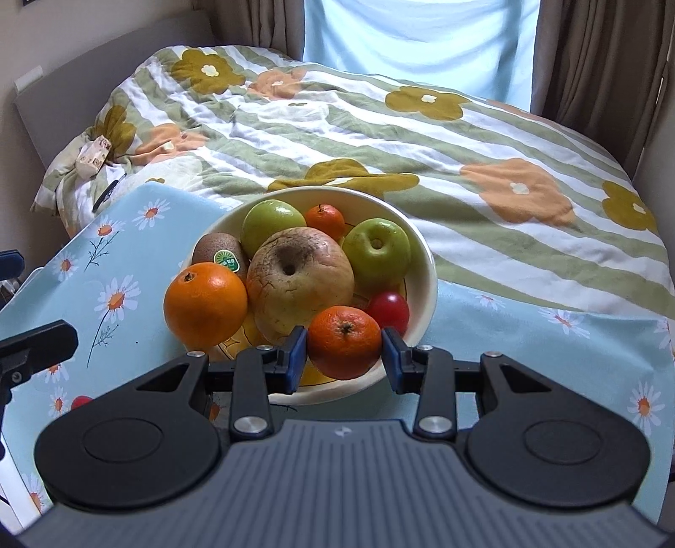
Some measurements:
[INFO] point (551, 325) depth from viewpoint: 22.2 cm
[INFO] the tangerine at (344, 341) depth from viewpoint: 12.4 cm
[INFO] point (151, 233) depth from viewpoint: 31.2 cm
[INFO] the bowl at (426, 269) depth from viewpoint: 22.2 cm
[INFO] point (599, 353) depth from viewpoint: 19.6 cm
